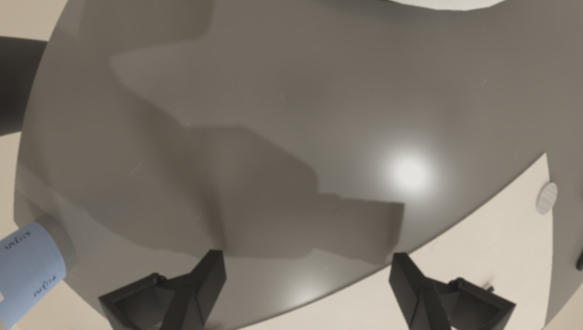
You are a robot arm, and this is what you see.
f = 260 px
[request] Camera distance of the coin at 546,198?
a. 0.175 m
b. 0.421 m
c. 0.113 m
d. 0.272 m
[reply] c.
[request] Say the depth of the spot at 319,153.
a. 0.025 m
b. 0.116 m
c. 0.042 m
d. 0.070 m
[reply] b.
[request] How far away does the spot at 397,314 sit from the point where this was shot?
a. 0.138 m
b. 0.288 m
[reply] a.
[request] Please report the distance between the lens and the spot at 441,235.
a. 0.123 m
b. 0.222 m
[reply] a.
